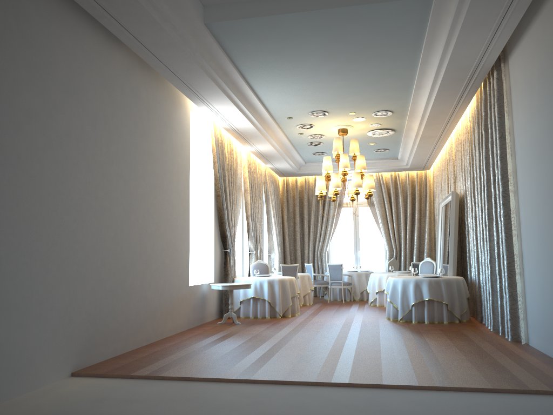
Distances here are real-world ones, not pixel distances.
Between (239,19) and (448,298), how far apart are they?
248 inches

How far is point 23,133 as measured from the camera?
470 cm

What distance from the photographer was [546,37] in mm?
5555

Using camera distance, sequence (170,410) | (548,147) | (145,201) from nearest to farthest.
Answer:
1. (170,410)
2. (548,147)
3. (145,201)

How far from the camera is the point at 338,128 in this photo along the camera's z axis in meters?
11.3

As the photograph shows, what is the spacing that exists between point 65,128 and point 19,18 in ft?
3.87

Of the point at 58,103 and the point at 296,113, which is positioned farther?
the point at 296,113

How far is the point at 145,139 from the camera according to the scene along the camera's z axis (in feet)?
23.7

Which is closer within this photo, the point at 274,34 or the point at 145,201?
the point at 274,34

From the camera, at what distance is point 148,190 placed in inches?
286

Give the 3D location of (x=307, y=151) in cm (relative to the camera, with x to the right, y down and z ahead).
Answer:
(88, -162, 1374)

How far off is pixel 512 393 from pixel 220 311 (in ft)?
22.7

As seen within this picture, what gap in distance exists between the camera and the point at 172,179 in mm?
8146

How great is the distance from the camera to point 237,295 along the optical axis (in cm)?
1037

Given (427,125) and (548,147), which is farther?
(427,125)

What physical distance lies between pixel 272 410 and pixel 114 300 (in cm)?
308

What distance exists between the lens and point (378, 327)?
8.54m

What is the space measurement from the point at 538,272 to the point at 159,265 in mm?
5390

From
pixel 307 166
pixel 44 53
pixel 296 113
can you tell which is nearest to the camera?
pixel 44 53

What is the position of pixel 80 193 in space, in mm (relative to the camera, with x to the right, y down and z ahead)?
(-2285, -167, 5575)

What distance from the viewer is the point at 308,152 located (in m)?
14.0

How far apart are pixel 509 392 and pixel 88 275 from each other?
15.2ft

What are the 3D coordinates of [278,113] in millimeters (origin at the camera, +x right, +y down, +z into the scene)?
(40, -2005, 10188)
